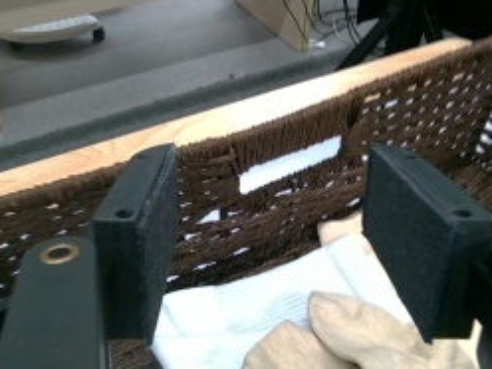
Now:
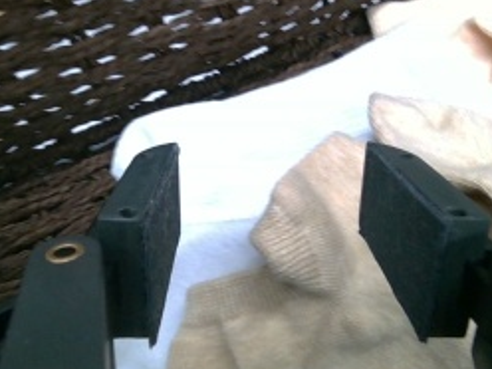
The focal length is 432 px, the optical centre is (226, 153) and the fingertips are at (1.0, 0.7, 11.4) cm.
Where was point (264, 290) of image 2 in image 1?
out of view
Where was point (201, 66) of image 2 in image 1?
[204, 260]
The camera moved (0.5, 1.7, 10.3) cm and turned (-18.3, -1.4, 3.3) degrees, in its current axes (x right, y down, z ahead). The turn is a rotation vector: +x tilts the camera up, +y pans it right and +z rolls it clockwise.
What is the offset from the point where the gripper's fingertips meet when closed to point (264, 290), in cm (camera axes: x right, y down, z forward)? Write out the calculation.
In image 1: out of view, so can't triangulate
Estimated depth ~ 12.5 cm
Right of the camera = (x - centre x) * depth / focal length = (264 - 226) * 12.5 / 432 = 1.1 cm
Down from the camera = (y - centre y) * depth / focal length = (290 - 153) * 12.5 / 432 = 4.0 cm
Offset = (right, down, depth) - fingertips = (1.1, 4.0, 12.5) - (1.0, 0.7, 11.4) = (0.1, 3.3, 1.1) cm
Between the fingers? no
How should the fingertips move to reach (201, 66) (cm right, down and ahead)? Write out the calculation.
In image 1: (204, 260)
Lens distortion: small
Without the rotation = (204, 260) rotated by (18.3, 1.4, -3.3) degrees = (217, 121)
Shift in y = 121 - 66 = 55 px
Pixels from centre = 121 - 153 = -32 px
Depth = (focal length * move down - pixels from centre * move ahead) / shift = (432 * 1.7 - (-32) * 10.3) / 55 = (734.4 - (-329.6)) / 55 = 1064 / 55 = 19.3 cm
Right of the camera = (x - centre x) * depth / focal length = (201 - 226) * 19.3 / 432 = -1.1 cm
Down from the camera = (y - centre y) * depth / focal length = (66 - 153) * 19.3 / 432 = -3.9 cm
Offset = (right, down, depth) - fingertips = (-1.1, -3.9, 19.3) - (1.0, 0.7, 11.4) = (-2.1, -4.6, 7.9) cm
Between the fingers? no
